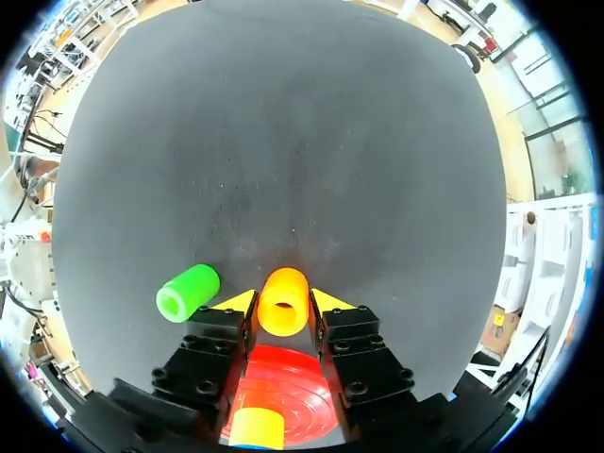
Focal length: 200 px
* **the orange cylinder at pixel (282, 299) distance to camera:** 9 centimetres.
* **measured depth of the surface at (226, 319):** 7 centimetres.
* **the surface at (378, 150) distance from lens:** 14 centimetres.
